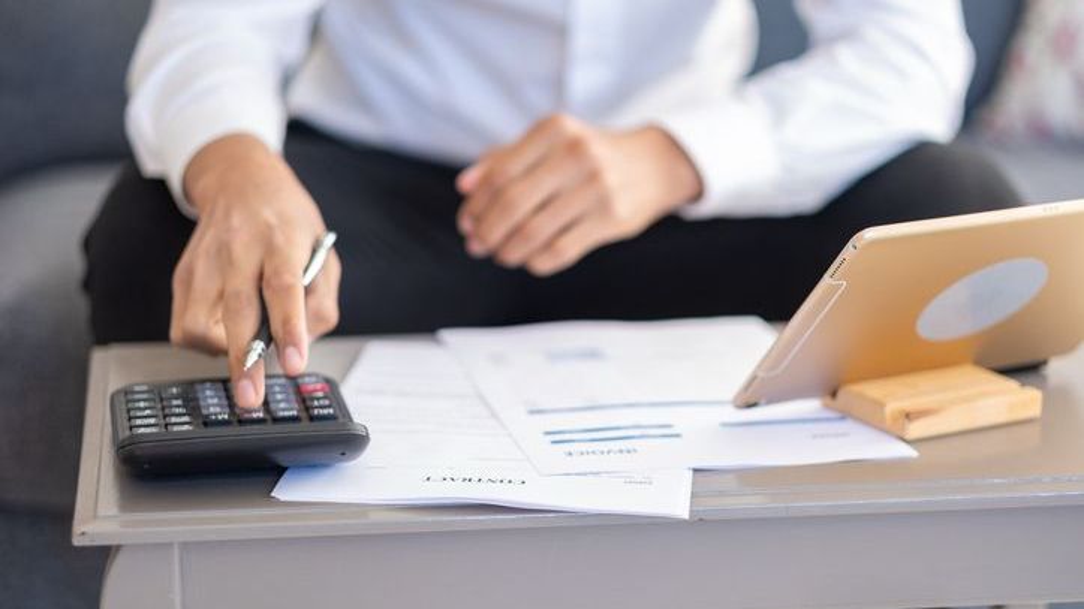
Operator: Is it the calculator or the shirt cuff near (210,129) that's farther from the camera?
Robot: shirt cuff
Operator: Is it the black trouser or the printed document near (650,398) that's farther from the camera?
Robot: black trouser
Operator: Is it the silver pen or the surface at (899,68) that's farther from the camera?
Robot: surface at (899,68)
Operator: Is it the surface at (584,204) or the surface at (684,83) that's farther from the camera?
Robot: surface at (684,83)
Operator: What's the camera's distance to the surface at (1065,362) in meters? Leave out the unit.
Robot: 1.39
